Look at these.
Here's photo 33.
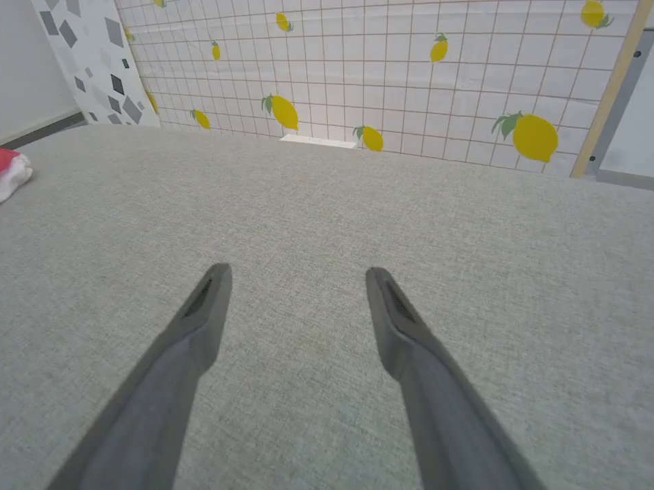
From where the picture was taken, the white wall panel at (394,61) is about 663 mm away.
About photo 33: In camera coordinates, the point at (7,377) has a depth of 146 mm.
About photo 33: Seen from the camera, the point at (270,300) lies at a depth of 176 mm.
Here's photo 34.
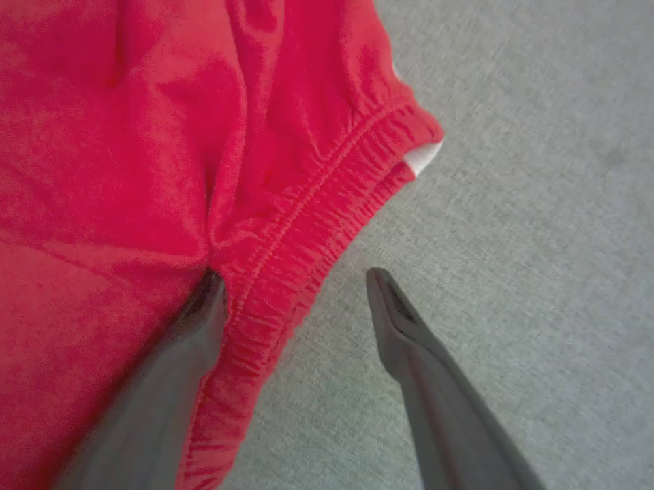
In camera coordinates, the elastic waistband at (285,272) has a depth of 98 mm.
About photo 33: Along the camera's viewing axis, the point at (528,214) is 229 mm out.
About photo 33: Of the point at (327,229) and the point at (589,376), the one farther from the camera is the point at (327,229).
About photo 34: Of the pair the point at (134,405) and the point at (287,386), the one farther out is the point at (287,386).
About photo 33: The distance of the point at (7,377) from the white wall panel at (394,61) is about 727 mm.
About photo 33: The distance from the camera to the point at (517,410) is 134 mm.
